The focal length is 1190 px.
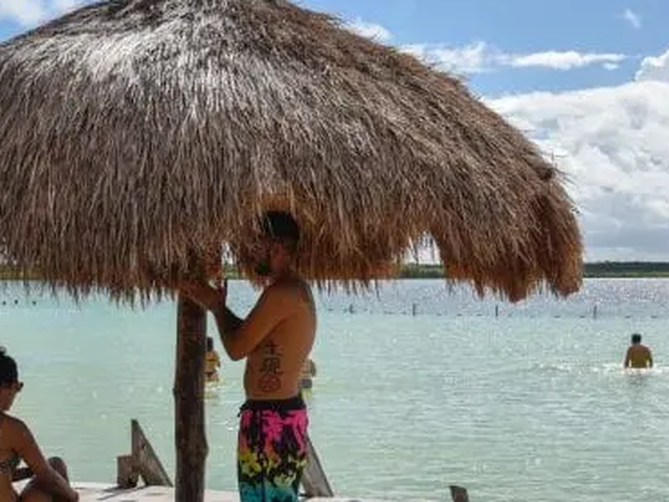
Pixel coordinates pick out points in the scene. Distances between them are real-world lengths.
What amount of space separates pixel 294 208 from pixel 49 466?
186 centimetres

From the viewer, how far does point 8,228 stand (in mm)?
4912

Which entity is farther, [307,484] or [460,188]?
[307,484]

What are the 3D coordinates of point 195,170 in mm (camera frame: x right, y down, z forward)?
(-561, -324, 4792)

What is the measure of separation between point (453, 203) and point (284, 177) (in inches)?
33.2

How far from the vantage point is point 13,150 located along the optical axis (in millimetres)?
5041

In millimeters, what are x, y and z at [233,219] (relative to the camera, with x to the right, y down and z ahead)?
(-403, -126, 4723)

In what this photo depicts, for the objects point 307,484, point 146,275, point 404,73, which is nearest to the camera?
point 146,275

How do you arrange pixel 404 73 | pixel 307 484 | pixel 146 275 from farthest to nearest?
pixel 307 484 > pixel 404 73 > pixel 146 275

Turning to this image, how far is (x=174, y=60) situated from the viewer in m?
5.32

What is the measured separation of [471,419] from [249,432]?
20.8m

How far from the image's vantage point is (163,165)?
483 cm

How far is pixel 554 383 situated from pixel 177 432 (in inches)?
1141

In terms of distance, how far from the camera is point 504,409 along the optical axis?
90.6ft

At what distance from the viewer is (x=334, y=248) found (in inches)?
234

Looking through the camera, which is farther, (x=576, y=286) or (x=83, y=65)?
(x=576, y=286)

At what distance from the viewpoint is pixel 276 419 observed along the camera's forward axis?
17.3ft

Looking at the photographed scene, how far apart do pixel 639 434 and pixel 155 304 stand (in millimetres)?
18517

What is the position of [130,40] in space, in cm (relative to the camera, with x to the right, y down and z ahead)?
(-95, -98, 553)

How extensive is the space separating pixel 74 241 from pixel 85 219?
10cm

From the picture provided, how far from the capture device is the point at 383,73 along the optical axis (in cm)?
583

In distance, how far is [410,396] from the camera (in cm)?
3094
